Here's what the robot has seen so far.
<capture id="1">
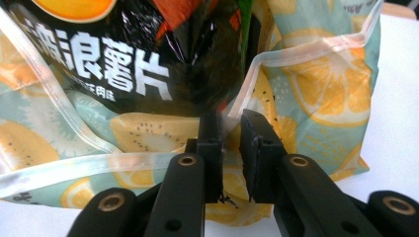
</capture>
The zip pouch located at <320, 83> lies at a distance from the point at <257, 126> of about 2.0 inches.
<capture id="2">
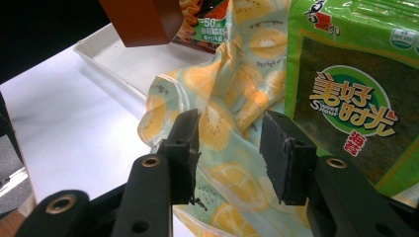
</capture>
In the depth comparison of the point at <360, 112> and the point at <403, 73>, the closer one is the point at <403, 73>.
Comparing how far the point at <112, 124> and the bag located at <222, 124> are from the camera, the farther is the point at <112, 124>.
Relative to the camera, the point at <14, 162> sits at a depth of 47.7 inches.
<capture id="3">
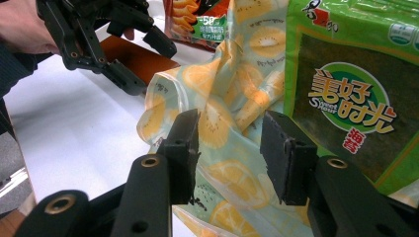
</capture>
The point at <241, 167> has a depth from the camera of 5.3 inches.
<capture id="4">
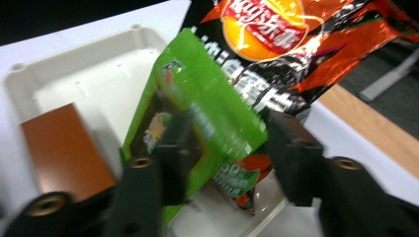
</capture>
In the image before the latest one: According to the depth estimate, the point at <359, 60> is 4.6 inches from the camera.
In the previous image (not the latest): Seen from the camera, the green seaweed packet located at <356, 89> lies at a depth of 5.0 inches.
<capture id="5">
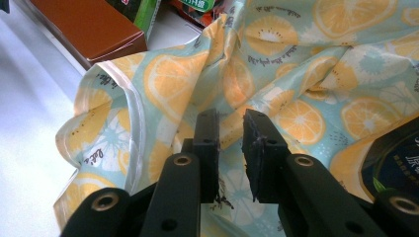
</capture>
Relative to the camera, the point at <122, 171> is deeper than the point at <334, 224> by 3.3 inches.
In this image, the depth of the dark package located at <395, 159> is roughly 4.6 inches.
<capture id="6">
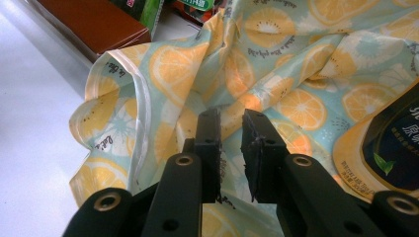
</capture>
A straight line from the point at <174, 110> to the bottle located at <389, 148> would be 5.1 inches long.
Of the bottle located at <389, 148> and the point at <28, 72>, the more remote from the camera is the point at <28, 72>.
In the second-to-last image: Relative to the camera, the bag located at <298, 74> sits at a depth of 7.1 inches.
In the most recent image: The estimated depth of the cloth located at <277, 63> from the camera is 8.0 inches.
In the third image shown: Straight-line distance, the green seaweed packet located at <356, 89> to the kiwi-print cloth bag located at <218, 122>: 3.4 inches.
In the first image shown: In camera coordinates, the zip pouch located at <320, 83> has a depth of 4.4 inches.
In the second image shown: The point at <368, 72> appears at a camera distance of 4.6 inches.
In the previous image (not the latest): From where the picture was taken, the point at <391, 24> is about 5.5 inches away.
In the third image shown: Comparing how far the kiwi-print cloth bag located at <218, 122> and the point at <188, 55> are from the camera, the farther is the point at <188, 55>.
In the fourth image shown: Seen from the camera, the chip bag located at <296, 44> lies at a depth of 5.9 inches.
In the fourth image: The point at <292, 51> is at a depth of 6.0 inches.
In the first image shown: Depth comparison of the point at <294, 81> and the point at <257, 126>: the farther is the point at <294, 81>.
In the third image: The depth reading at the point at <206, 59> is 13.4 inches.
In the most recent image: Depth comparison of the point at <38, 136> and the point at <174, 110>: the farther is the point at <38, 136>.
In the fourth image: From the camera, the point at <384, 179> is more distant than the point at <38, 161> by 2.9 inches.
